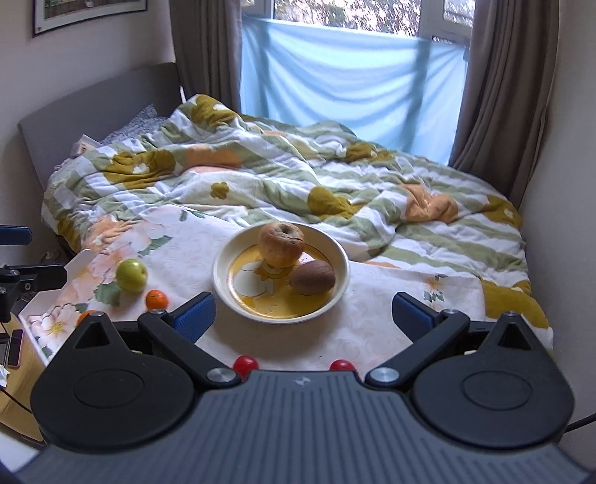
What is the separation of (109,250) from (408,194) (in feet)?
2.76

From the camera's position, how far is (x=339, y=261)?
413 mm

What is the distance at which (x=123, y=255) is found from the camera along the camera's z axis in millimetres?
427

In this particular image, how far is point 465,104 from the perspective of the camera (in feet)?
3.49

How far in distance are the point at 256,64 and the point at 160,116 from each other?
0.67m

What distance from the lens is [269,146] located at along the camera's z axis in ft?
3.38

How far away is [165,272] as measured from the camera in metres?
0.41

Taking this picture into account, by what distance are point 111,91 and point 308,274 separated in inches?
57.66

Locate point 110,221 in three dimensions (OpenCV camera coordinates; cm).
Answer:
(-65.1, -2.5, 78.3)

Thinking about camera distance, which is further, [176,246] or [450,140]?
[450,140]

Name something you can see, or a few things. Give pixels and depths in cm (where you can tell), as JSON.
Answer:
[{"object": "kiwi", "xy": [312, 277], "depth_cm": 36.2}, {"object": "green apple", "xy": [131, 275], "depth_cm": 34.8}, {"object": "phone", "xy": [15, 346]}, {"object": "wrinkled apple", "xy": [281, 244], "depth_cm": 38.3}]

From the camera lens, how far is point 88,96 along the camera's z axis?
3.145 ft

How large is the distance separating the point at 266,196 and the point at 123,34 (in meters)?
1.34

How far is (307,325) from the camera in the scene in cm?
35.2

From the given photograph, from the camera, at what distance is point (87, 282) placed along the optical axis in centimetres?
37.0

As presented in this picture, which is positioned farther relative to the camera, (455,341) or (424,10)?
(424,10)

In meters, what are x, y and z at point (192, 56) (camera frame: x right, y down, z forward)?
(-0.659, -1.051, 1.355)

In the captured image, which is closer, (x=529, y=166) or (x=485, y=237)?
(x=485, y=237)
